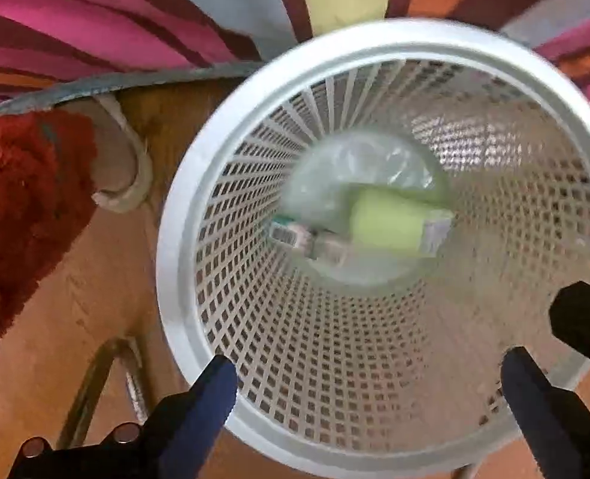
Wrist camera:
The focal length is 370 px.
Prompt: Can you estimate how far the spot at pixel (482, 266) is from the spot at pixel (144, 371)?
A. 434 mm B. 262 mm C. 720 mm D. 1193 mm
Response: A.

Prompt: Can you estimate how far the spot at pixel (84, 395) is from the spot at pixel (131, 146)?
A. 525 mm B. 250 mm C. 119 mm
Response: B.

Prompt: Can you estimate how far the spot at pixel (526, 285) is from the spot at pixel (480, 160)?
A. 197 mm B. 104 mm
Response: B.

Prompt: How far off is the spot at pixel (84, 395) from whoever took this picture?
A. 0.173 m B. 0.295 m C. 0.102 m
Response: B.

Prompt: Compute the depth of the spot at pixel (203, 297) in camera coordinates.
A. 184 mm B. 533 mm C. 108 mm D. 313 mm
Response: A.

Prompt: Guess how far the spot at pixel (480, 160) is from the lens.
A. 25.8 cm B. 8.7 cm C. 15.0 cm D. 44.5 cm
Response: A.

